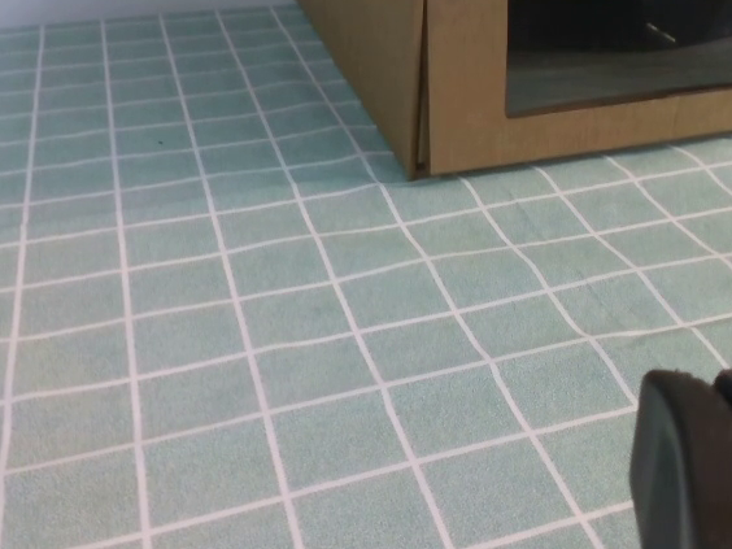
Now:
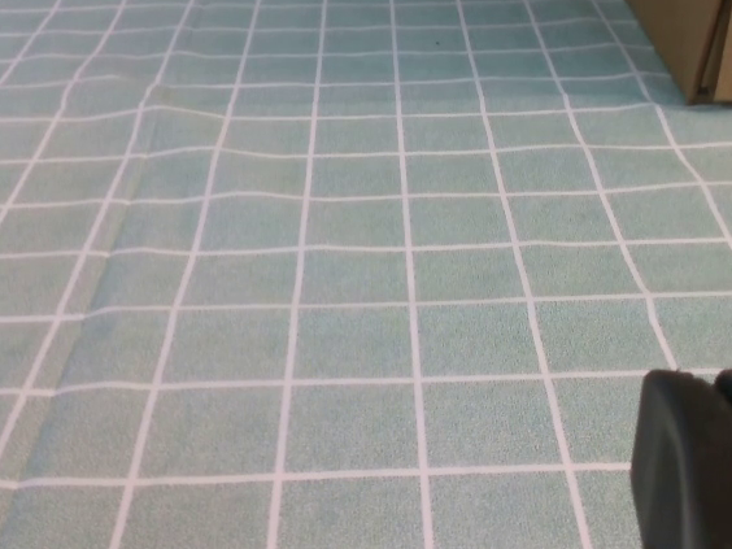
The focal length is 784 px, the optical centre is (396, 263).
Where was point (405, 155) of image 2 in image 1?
[128, 270]
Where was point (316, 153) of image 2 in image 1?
[25, 284]
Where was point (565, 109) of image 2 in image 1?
[295, 199]
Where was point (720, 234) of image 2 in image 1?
[447, 308]
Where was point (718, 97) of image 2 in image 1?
[434, 171]
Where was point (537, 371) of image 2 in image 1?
[277, 493]
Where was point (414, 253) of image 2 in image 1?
[140, 383]
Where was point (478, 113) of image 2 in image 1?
[206, 214]
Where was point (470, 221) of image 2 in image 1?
[201, 335]
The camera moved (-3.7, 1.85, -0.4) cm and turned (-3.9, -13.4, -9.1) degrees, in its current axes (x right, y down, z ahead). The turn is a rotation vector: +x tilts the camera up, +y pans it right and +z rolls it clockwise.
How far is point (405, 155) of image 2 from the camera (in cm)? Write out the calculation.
Match in image 1: (128, 270)
Lens distortion: small
With the camera's turn undone = (128, 270) rotated by (3.9, 13.4, 9.1) degrees = (326, 191)
Parallax in x = 326 - 405 = -79 px
Pixels from centre = 326 - 396 = -70 px
Depth = (focal length * move right - pixels from centre * move ahead) / parallax = (784 * (-3.7) - (-70) * (-0.4)) / (-79) = (-2900.8 - 28) / (-79) = -2928.8 / (-79) = 37.1 cm
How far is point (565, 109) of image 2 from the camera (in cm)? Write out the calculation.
Match in image 1: (295, 199)
Lens distortion: small
With the camera's turn undone = (295, 199) rotated by (3.9, 13.4, 9.1) degrees = (494, 144)
Parallax in x = 494 - 565 = -71 px
Pixels from centre = 494 - 396 = 98 px
Depth = (focal length * move right - pixels from centre * move ahead) / parallax = (784 * (-3.7) - 98 * (-0.4)) / (-71) = (-2900.8 - (-39.2)) / (-71) = -2861.6 / (-71) = 40.3 cm
